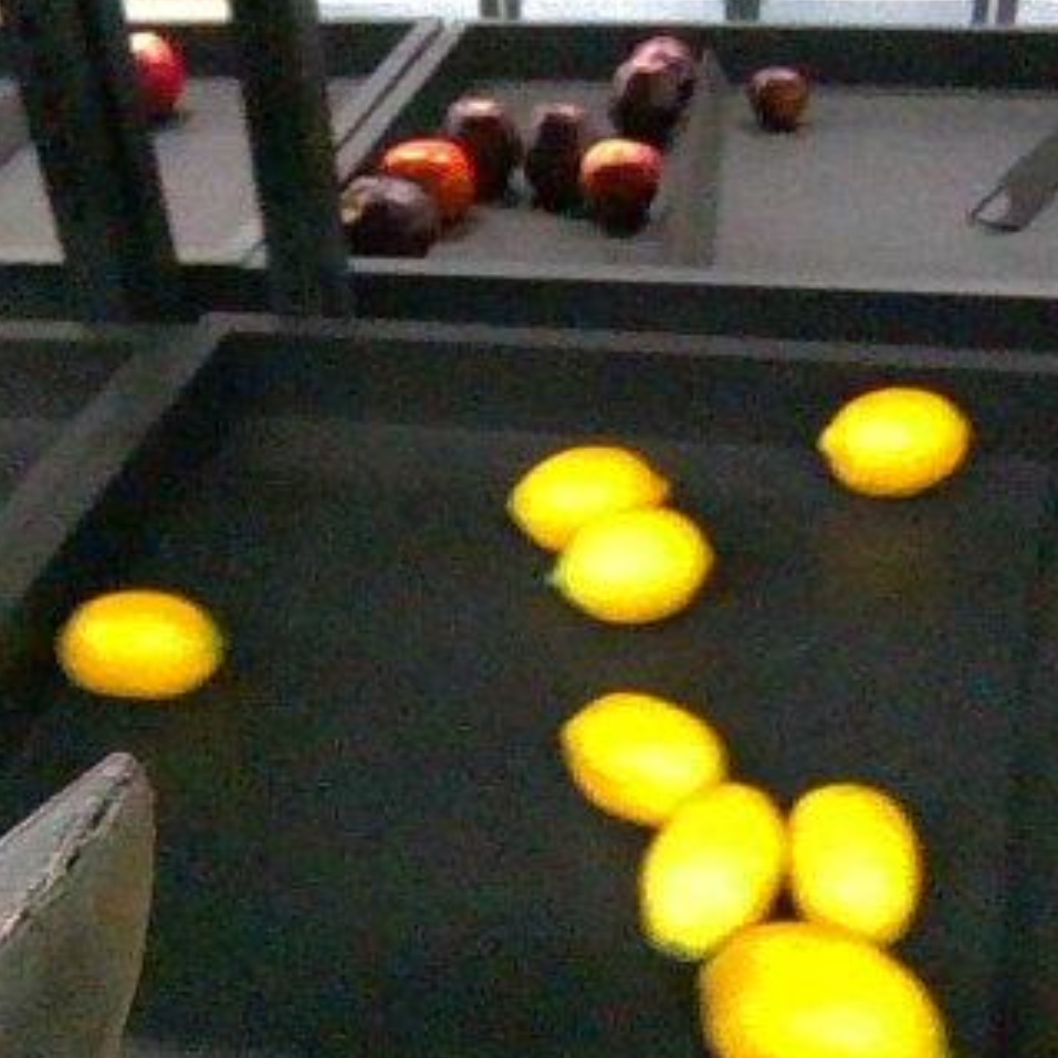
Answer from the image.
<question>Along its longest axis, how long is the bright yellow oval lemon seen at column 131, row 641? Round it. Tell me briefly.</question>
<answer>About 9 cm, I think.</answer>
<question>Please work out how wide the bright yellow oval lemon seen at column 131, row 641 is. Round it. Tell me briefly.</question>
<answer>6 cm or so.</answer>
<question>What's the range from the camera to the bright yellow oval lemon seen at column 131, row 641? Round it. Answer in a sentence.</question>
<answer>Its depth is about 71 cm.</answer>
